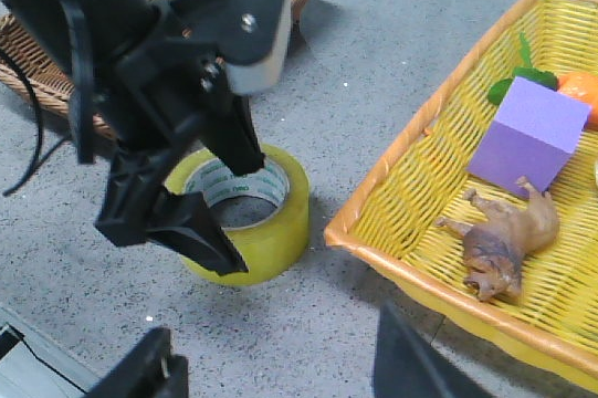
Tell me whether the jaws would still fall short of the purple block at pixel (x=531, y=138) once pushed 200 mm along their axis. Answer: yes
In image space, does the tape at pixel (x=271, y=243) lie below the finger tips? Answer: no
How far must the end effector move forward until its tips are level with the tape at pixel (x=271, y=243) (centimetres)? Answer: 25.1 cm
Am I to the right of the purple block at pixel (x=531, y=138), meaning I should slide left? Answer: no
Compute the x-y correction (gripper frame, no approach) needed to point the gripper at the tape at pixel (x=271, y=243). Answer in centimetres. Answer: left by 0.1 cm, down by 8.2 cm
